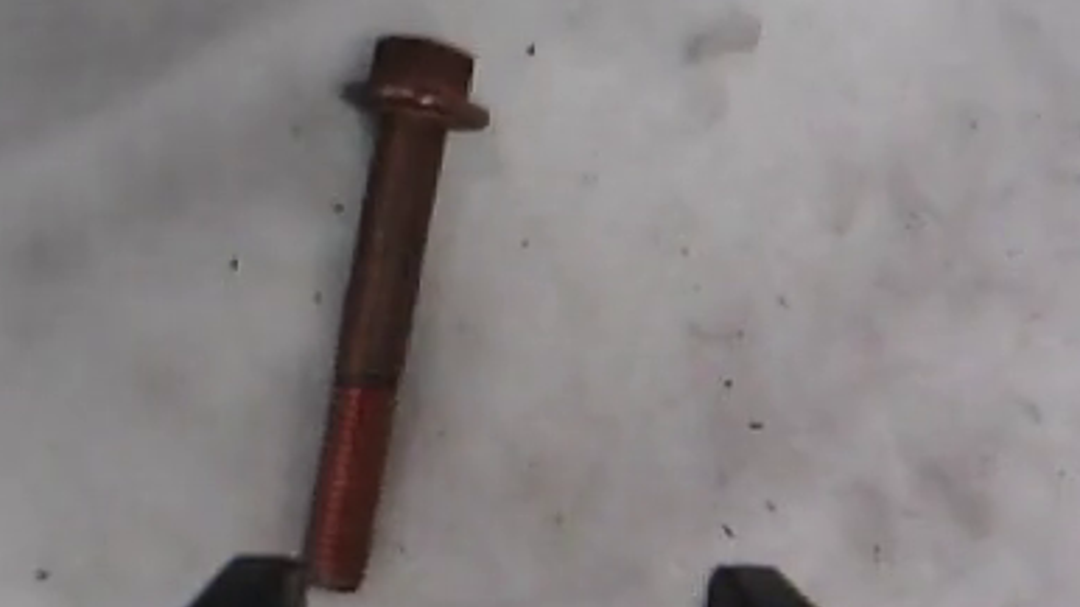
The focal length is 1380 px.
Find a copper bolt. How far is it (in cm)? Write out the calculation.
Location: (418, 85)
Edge pixels: (311, 509), (438, 42)
Apparent span = √((438 - 311)² + (509 - 42)²) = 484 px
Real span ≈ 6.5 cm
Distance from the camera = focal length · real span / apparent span = 1380 · 6.5 / 484 = 18.5 cm
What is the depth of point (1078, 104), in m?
0.246
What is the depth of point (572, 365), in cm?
20.8
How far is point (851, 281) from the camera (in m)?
0.227
